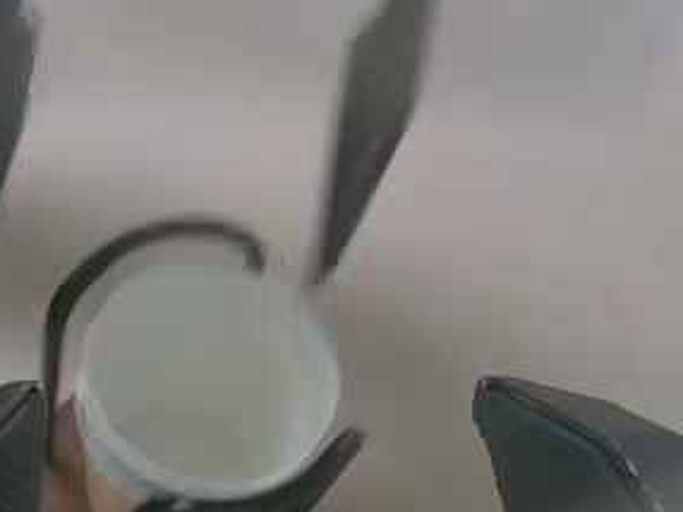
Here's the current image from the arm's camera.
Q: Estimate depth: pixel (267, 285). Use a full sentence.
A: In this image, the depth of pixel (267, 285) is roughly 11.2 in.
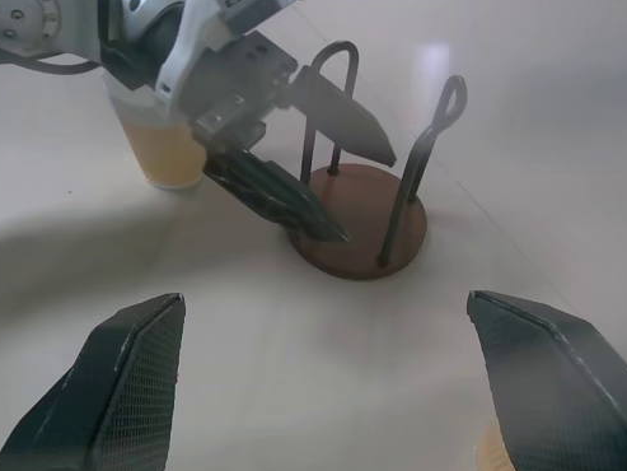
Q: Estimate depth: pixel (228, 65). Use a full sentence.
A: In this image, the depth of pixel (228, 65) is roughly 9.5 in.
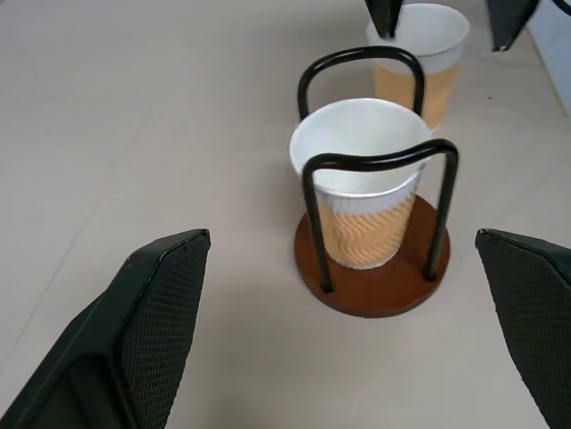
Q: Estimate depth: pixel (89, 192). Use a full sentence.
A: In this image, the depth of pixel (89, 192) is roughly 14.4 in.
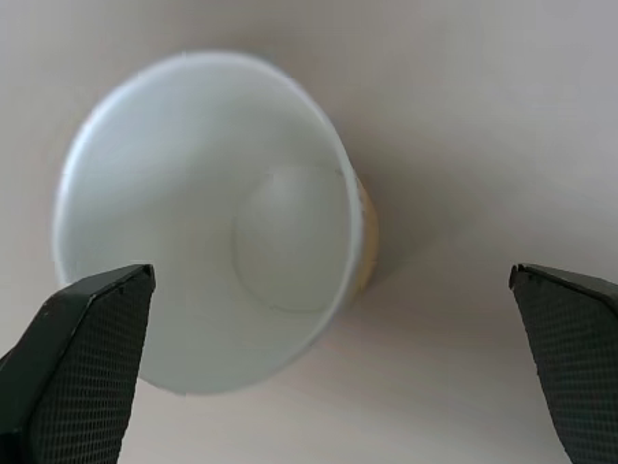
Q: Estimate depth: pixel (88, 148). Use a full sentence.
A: In this image, the depth of pixel (88, 148) is roughly 5.1 in.
